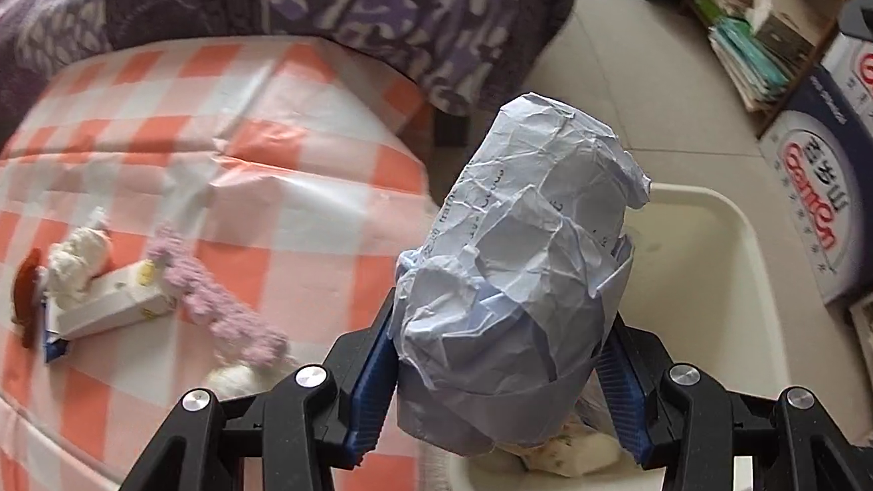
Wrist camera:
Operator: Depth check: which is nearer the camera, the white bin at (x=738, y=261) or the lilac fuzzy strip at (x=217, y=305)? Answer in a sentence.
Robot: Between the lilac fuzzy strip at (x=217, y=305) and the white bin at (x=738, y=261), the nearer to the camera turns out to be the lilac fuzzy strip.
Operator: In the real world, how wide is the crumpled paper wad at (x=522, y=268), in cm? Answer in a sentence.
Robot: Width-wise, the crumpled paper wad at (x=522, y=268) comes in at 4.5 centimeters.
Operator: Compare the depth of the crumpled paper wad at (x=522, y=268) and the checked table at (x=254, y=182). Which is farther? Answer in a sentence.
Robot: In this photo, of the crumpled paper wad at (x=522, y=268) and the checked table at (x=254, y=182), the more distant one is the checked table.
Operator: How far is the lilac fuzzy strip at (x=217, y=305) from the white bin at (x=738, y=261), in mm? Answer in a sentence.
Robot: The straight-line distance between the lilac fuzzy strip at (x=217, y=305) and the white bin at (x=738, y=261) is 347 millimeters.
